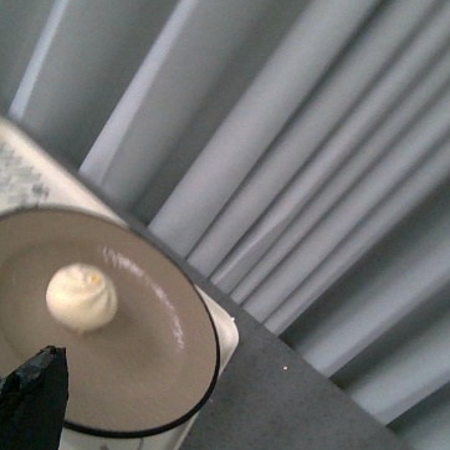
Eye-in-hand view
<question>the depth at the plate at (146,369)?
a. 40.2 cm
b. 79.7 cm
c. 157.9 cm
d. 313.1 cm</question>
<answer>a</answer>
<question>Is the tool tip left of the plate at (146,369)?
a. Yes
b. No</question>
<answer>b</answer>
